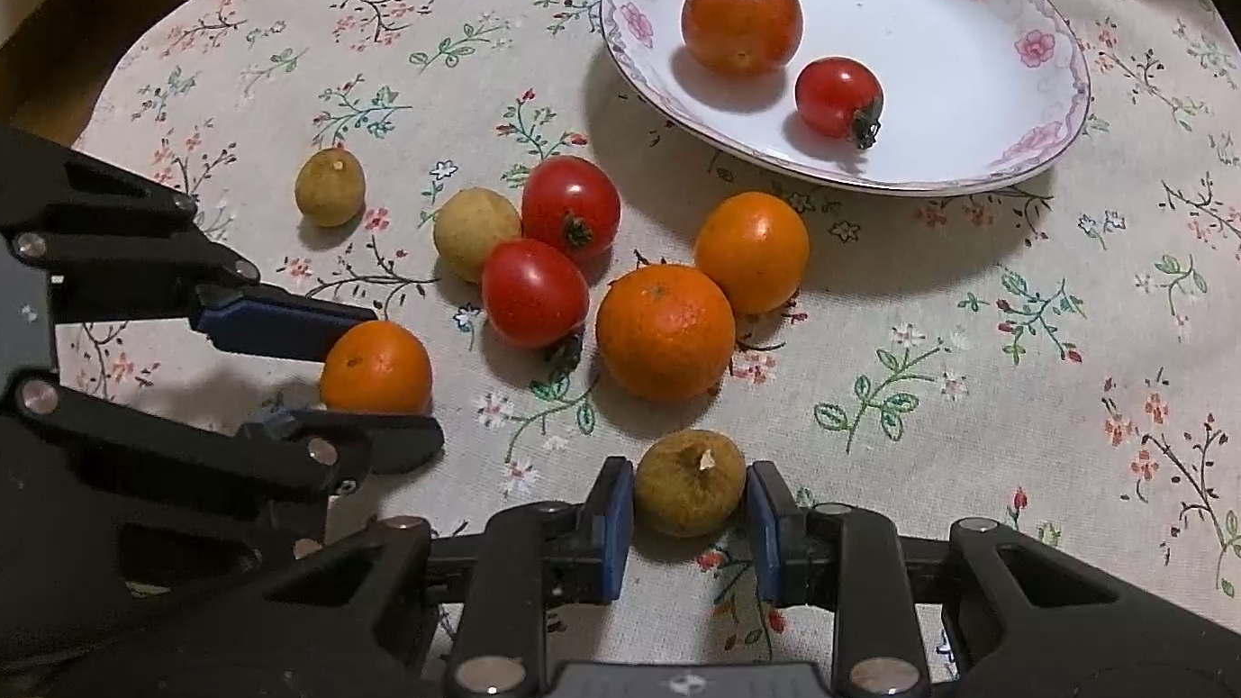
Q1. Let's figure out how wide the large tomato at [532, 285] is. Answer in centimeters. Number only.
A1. 3

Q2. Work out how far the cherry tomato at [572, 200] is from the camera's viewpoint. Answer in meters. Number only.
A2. 0.18

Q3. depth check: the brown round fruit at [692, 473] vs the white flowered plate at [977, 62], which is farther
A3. white flowered plate

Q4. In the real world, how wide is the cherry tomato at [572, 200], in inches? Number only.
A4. 1

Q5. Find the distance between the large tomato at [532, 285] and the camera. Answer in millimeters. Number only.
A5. 171

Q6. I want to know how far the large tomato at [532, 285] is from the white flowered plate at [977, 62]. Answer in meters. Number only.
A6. 0.20

